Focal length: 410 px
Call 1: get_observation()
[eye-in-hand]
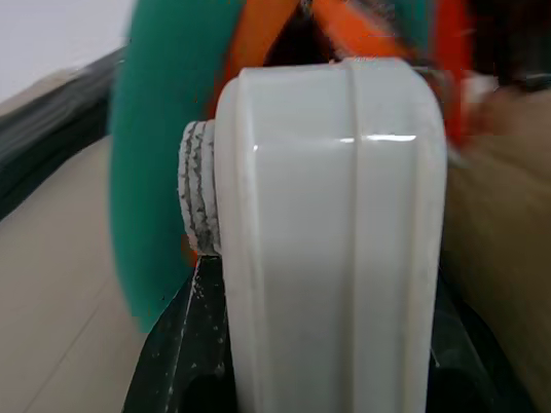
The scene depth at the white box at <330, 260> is six centimetres.
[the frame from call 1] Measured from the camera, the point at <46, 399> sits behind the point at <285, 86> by eighteen centimetres.
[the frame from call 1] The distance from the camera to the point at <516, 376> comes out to six centimetres.
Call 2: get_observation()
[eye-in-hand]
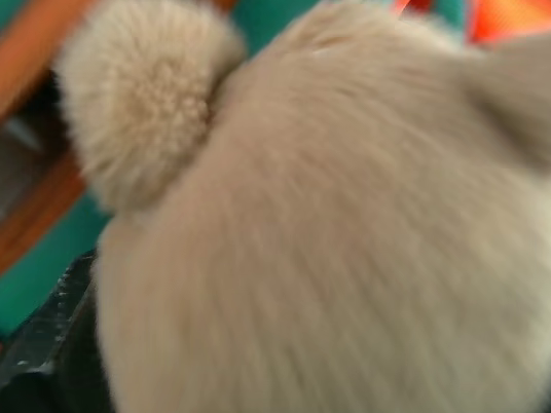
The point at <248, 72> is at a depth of seven centimetres.
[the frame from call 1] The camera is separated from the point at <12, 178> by forty-one centimetres.
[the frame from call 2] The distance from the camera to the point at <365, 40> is six centimetres.
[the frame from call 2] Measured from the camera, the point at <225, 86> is seven centimetres away.
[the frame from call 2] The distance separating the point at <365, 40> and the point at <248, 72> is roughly two centimetres.
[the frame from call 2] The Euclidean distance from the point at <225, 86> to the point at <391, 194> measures three centimetres.
